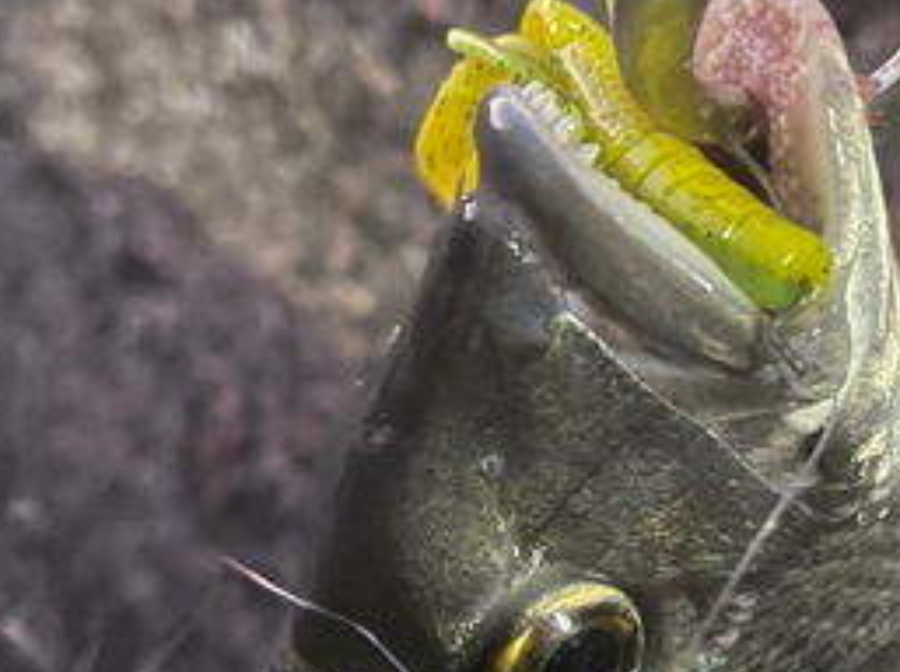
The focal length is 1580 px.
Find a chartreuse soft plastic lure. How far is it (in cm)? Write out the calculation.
Position in the image: (618, 148)
Endpoints: (450, 36), (824, 281)
Apparent span = √((824 - 450)² + (281 - 36)²) = 447 px
Physical span ≈ 4.3 cm
Distance from the camera = focal length × physical span / apparent span = 1580 × 4.3 / 447 = 15.2 cm
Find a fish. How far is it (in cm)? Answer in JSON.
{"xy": [618, 659], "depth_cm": 17.5}
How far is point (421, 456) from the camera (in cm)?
16.4
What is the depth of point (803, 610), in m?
0.179
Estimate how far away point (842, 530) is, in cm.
17.4
